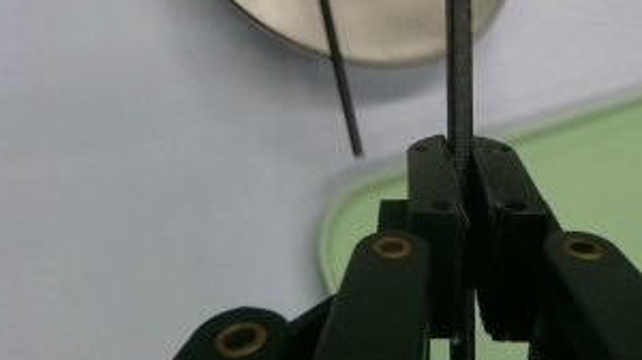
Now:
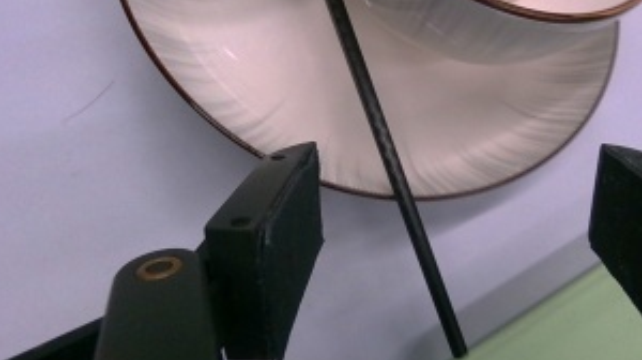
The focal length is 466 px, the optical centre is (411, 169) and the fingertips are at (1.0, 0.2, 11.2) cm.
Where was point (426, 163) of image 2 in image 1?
[359, 52]
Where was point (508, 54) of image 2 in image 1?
out of view
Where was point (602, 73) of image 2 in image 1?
[493, 3]
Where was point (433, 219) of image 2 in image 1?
[360, 95]
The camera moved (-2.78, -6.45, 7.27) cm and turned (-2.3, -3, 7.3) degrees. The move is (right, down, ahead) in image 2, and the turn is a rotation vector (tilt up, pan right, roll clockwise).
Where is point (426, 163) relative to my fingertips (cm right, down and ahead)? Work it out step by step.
Match in image 1: (359, 52)
Lens distortion: small
With the camera's turn undone = (359, 52) rotated by (2.3, 3, -7.3) degrees = (367, 39)
Shift in y = 39 - 163 = -124 px
Pixels from centre = 39 - 169 = -130 px
Depth = (focal length * move down - pixels from centre * move ahead) / shift = (466 * (-6.45) - (-130) * 7.27) / (-124) = (-3005.7 - (-945.1)) / (-124) = -2060.6 / (-124) = 16.6 cm
Right of the camera = (x - centre x) * depth / focal length = (426 - 411) * 16.6 / 466 = 0.5 cm
Down from the camera = (y - centre y) * depth / focal length = (163 - 169) * 16.6 / 466 = -0.2 cm
From the fingertips = (right, down, depth) - fingertips = (0.5, -0.2, 16.6) - (1.0, 0.2, 11.2) = (-0.5, -0.4, 5.4) cm
Between the fingers? no
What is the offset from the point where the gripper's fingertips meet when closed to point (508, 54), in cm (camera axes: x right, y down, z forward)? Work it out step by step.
Match in image 1: out of view, so can't triangulate
Depth by eye ≈ 14.1 cm
Right of the camera = (x - centre x) * depth / focal length = (508 - 411) * 14.1 / 466 = 2.9 cm
Down from the camera = (y - centre y) * depth / focal length = (54 - 169) * 14.1 / 466 = -3.5 cm
From the fingertips = (right, down, depth) - fingertips = (2.9, -3.5, 14.1) - (1.0, 0.2, 11.2) = (1.9, -3.7, 2.9) cm
Between the fingers? no
